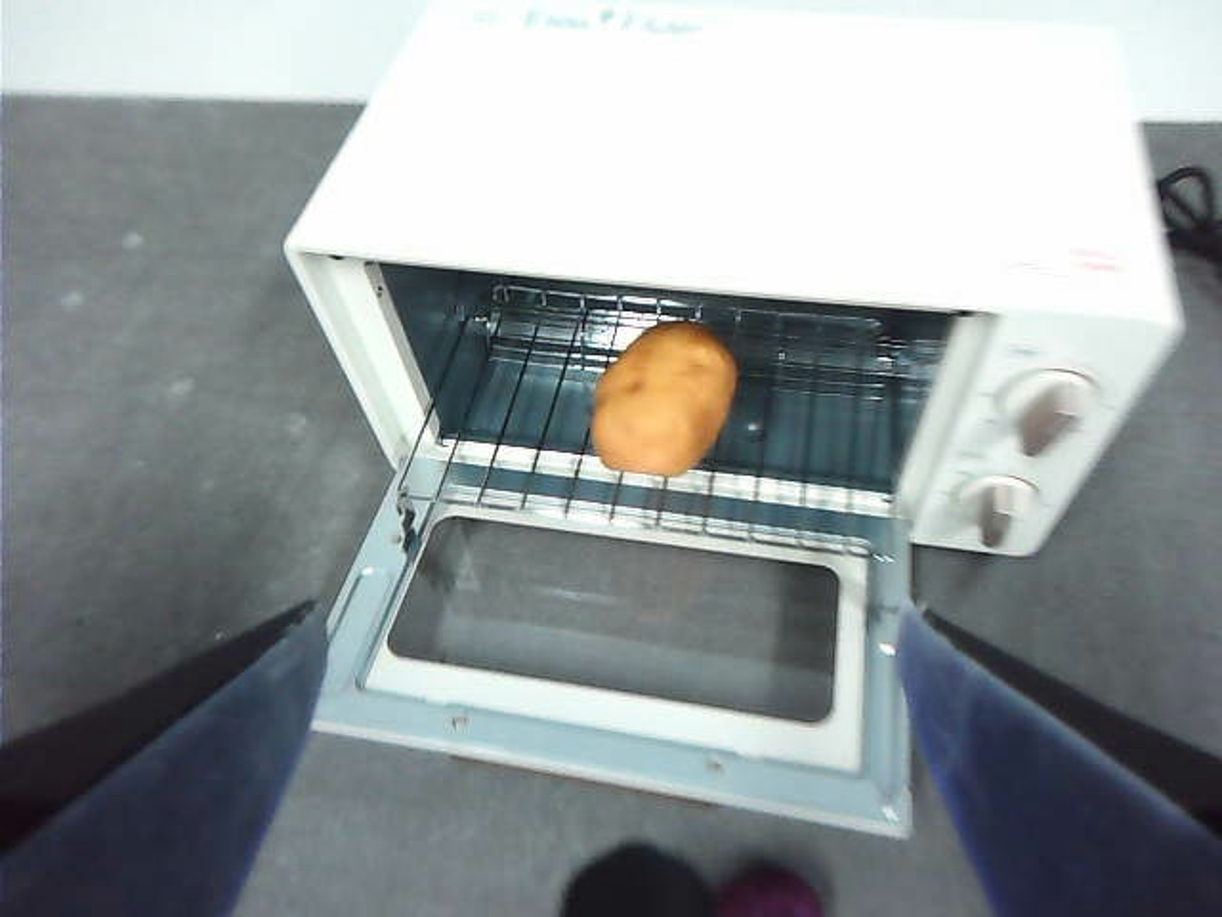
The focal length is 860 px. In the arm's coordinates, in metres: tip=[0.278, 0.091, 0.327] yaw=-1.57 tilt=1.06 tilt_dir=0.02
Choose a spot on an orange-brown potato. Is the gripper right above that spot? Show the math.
Orange-brown potato: at (663, 396)
Spot straight below the gripper: below the image
Error right in the image: about 0.012 m
Error up in the image: about 0.210 m
Image right, in the arm's axes = (cos(yaw), sin(yaw)) = (cos(-1.57), sin(-1.57)) = (0.001, -1.000)
Image up, in the arm's axes = (-sin(yaw), cos(yaw)) = (1.000, 0.001)
Move = error right * image right + error up * image up = 0.012 * (0.001, -1.000) + 0.210 * (1.000, 0.001) = (0.210, -0.012) m
Target = tip + move = (0.278, 0.091) + (0.210, -0.012) = (0.488, 0.079) m
Distance to move = sqrt(0.210^2 + (-0.012)^2) = 0.210 m
Lined up (within 0.02 m)? 0.210 >= 0.02, so no
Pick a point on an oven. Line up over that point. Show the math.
Oven: at (554, 612)
Spot straight below the gripper: below the image
Error right in the image: about -0.048 m
Error up in the image: about 0.172 m
Image right, in the arm's axes = (cos(yaw), sin(yaw)) = (cos(-1.57), sin(-1.57)) = (0.001, -1.000)
Image up, in the arm's axes = (-sin(yaw), cos(yaw)) = (1.000, 0.001)
Move = error right * image right + error up * image up = -0.048 * (0.001, -1.000) + 0.172 * (1.000, 0.001) = (0.172, 0.048) m
Target = tip + move = (0.278, 0.091) + (0.172, 0.048) = (0.450, 0.139) m
Distance to move = sqrt(0.172^2 + 0.048^2) = 0.179 m
Lined up before the move (within 0.02 m)? 0.179 >= 0.02, so no
